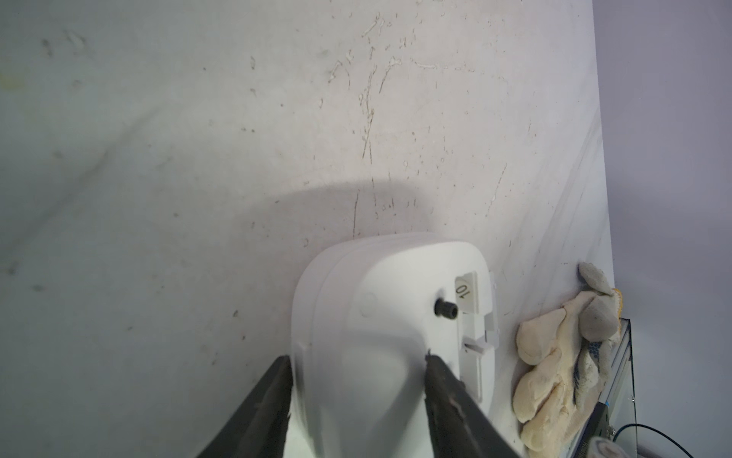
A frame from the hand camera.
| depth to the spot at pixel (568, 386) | 0.272 meters. |
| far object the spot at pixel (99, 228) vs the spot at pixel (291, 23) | The spot at pixel (291, 23). |
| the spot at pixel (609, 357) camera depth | 0.258 meters. |
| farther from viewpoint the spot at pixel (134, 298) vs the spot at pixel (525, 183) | The spot at pixel (525, 183). |
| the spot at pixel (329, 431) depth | 0.078 meters. |
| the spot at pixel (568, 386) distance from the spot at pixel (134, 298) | 0.376 meters. |
